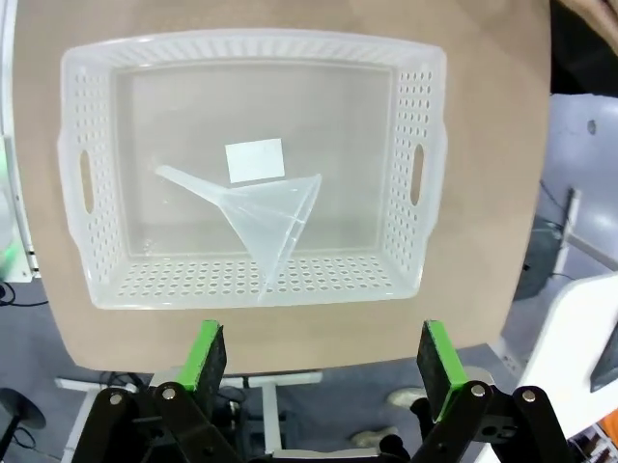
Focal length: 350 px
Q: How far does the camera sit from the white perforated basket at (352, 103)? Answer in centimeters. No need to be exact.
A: 31
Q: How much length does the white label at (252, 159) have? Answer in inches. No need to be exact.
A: 2
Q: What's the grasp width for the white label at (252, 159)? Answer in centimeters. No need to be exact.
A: 3
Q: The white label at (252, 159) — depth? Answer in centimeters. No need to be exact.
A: 31
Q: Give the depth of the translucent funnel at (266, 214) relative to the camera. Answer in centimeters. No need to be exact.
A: 33
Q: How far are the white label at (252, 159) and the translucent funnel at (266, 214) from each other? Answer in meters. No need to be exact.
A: 0.05
